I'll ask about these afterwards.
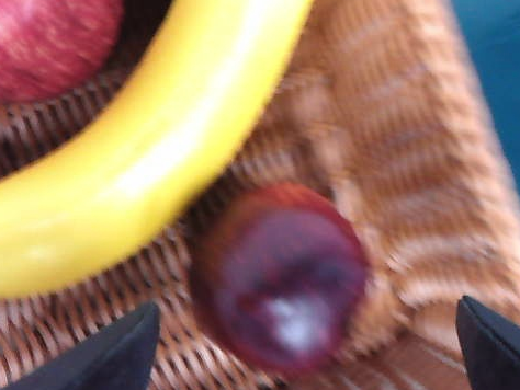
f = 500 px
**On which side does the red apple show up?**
Left

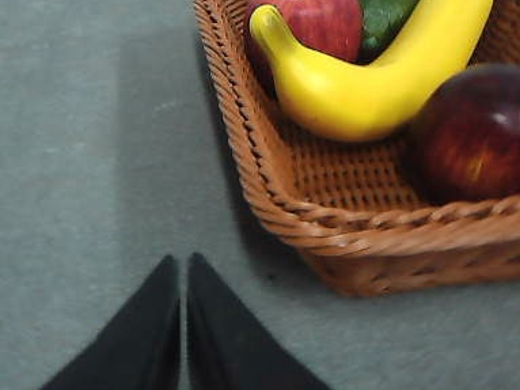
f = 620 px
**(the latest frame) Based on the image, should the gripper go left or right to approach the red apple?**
Right

